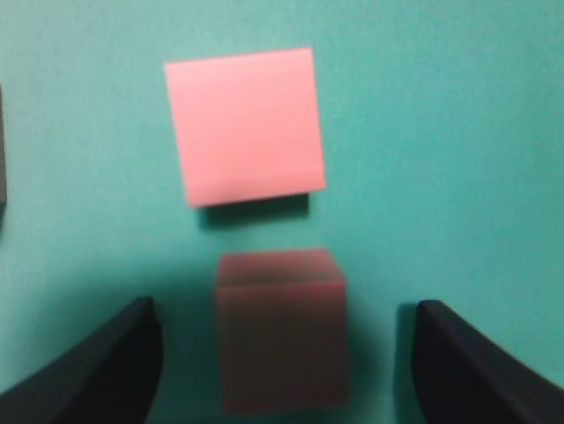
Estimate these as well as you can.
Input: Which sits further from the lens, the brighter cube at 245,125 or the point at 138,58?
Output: The point at 138,58
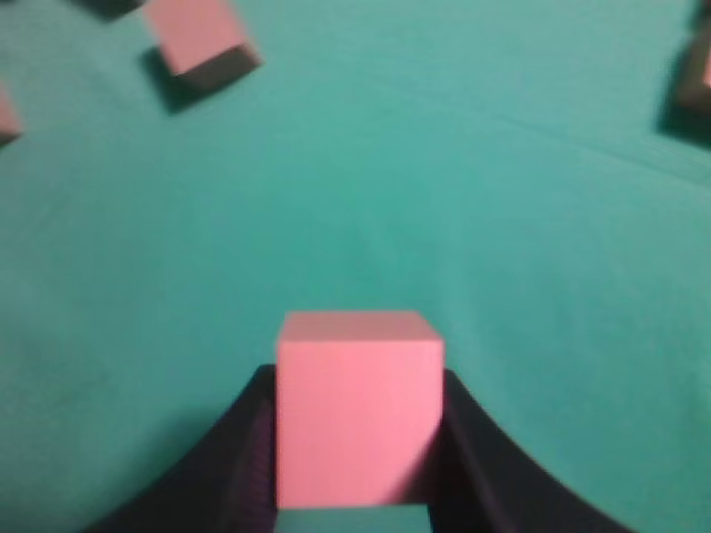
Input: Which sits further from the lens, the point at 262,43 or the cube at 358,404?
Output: The point at 262,43
